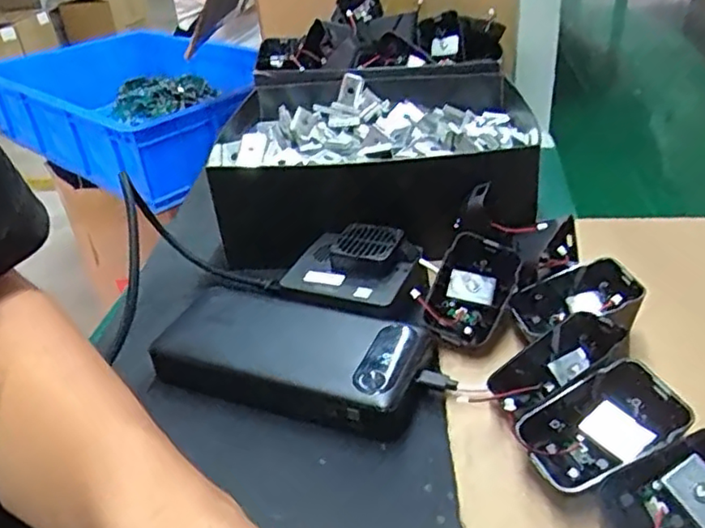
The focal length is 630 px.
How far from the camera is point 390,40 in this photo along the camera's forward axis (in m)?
0.628

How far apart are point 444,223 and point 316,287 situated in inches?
4.14

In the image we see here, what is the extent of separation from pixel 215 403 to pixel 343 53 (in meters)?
0.379

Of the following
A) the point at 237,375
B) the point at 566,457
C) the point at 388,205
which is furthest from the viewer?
the point at 388,205

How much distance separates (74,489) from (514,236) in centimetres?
28.7

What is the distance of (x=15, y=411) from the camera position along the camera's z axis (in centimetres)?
25.9

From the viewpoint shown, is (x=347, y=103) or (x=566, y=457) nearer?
(x=566, y=457)

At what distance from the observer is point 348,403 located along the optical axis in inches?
13.07

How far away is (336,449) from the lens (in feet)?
1.075

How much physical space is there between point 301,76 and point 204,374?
1.201 ft

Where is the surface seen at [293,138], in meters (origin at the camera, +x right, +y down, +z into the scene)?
(-0.052, -0.111, 0.557)

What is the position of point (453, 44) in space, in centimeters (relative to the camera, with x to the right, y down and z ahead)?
(10.5, -22.8, 65.8)

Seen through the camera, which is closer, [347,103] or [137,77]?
[347,103]

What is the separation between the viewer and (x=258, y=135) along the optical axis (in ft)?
1.611

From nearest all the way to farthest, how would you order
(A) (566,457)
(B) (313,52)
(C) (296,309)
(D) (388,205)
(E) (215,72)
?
(A) (566,457) < (C) (296,309) < (D) (388,205) < (B) (313,52) < (E) (215,72)

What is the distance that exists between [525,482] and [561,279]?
136 mm

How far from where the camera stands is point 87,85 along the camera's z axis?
1554 millimetres

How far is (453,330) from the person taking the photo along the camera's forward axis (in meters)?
0.389

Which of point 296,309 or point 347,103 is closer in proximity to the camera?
point 296,309

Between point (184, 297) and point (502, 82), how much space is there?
13.86 inches

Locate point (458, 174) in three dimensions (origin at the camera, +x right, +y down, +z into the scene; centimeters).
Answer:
(7.2, -6.1, 42.8)

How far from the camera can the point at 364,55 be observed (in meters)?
0.606

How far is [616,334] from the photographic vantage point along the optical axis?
316 millimetres
